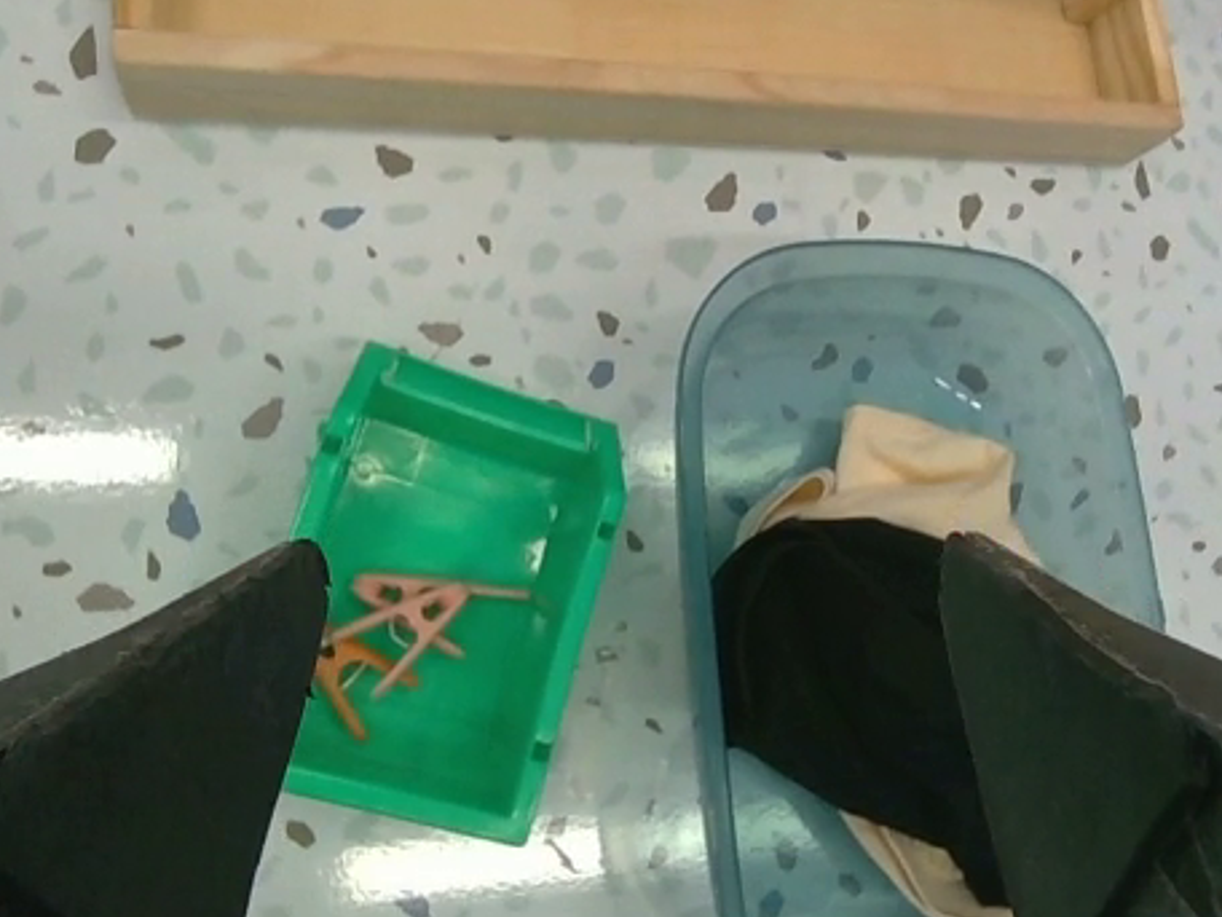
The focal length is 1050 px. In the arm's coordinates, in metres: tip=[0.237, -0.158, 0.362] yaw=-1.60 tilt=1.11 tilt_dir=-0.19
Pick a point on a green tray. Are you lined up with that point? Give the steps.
Green tray: at (446, 475)
Going straight down, the gripper lands at: (426, 609)
Offset right in the picture: about 0.008 m
Offset up in the picture: about 0.061 m
Picture right, in the arm's axes = (cos(yaw), sin(yaw)) = (cos(-1.60), sin(-1.60)) = (-0.029, -1.000)
Picture up, in the arm's axes = (-sin(yaw), cos(yaw)) = (1.000, -0.029)
Move = offset right * picture right + offset up * picture up = 0.008 * (-0.029, -1.000) + 0.061 * (1.000, -0.029) = (0.061, -0.010) m
Target = tip + move = (0.237, -0.158) + (0.061, -0.010) = (0.298, -0.168) m
Distance to move = sqrt(0.061^2 + (-0.010)^2) = 0.062 m
Lined up (within 0.02 m)? 0.062 >= 0.02, so no
